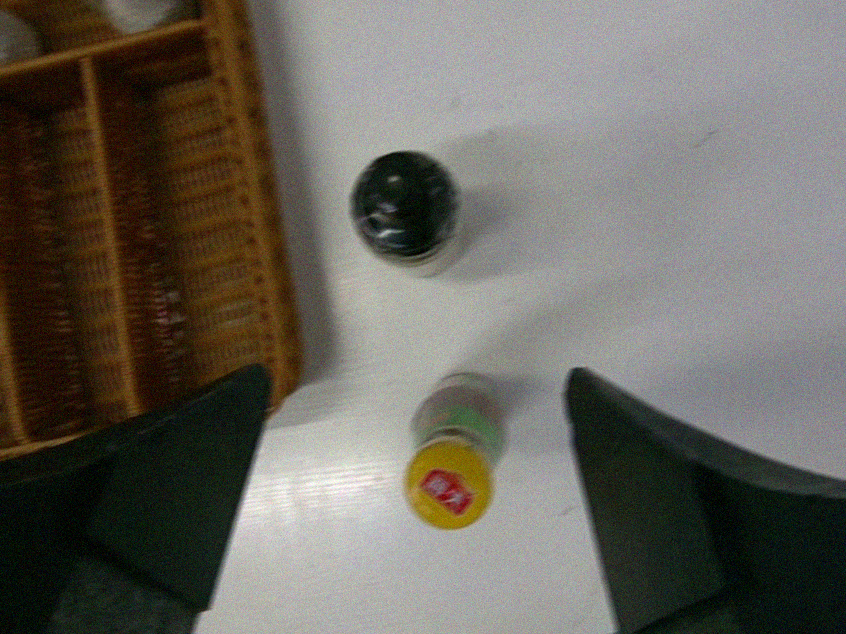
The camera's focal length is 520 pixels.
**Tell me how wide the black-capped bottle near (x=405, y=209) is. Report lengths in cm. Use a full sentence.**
The breadth of the black-capped bottle near (x=405, y=209) is about 5.7 cm.

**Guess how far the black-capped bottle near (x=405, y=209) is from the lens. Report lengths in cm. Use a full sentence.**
The estimated depth of the black-capped bottle near (x=405, y=209) from the camera is 25.4 cm.

